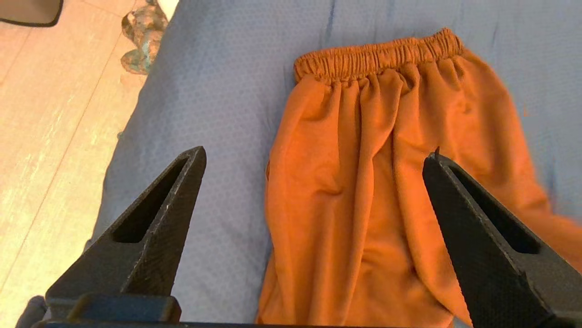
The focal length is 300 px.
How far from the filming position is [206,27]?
0.331 m

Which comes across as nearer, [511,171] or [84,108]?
[511,171]

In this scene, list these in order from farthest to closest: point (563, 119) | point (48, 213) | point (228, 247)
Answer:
point (48, 213) > point (563, 119) > point (228, 247)

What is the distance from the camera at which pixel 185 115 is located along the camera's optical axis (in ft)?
1.031

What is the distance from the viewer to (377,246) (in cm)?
33.0

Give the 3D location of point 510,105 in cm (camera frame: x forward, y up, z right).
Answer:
(39.1, 8.4, 29.2)

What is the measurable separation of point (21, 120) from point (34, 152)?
0.102 meters

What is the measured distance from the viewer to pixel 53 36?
2.700ft

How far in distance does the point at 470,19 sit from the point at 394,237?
359 millimetres

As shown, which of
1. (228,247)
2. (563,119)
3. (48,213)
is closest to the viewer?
(228,247)

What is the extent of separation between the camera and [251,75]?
33.5 cm

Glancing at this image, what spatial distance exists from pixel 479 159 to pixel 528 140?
13.1 cm

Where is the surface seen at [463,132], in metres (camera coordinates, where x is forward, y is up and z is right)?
(0.381, 0.046, 0.223)

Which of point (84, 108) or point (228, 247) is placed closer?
point (228, 247)

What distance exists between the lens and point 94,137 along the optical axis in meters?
0.814

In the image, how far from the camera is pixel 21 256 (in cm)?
72.8

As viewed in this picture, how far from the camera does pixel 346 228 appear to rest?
1.032 feet

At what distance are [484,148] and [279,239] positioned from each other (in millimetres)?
302

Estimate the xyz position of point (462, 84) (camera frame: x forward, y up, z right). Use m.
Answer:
(0.374, 0.107, 0.217)

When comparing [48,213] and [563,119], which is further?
[48,213]

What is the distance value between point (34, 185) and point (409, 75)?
35.33 inches

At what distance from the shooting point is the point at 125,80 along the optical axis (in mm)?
861

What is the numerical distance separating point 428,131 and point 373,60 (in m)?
0.109
